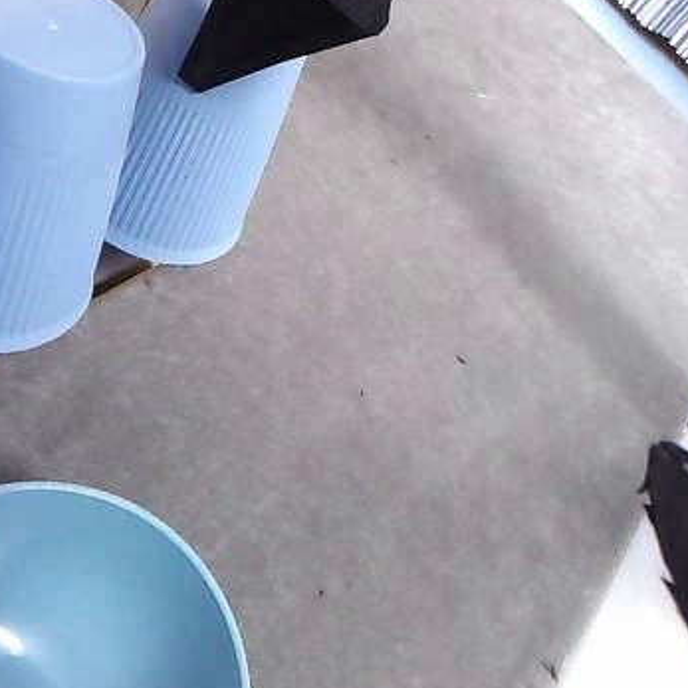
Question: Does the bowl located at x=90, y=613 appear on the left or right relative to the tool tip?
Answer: left

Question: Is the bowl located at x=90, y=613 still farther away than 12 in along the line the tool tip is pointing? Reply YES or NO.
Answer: NO

